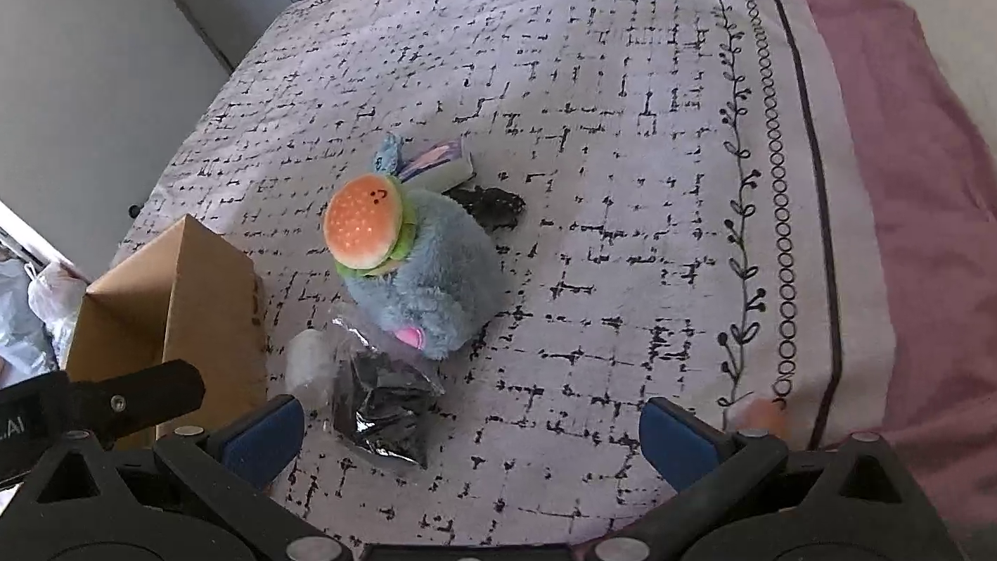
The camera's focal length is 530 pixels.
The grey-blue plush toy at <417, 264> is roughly 10.7 cm across.
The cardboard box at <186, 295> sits 31.0 cm from the camera.
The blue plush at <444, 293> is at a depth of 26.4 cm.
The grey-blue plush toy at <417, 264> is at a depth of 26.8 cm.
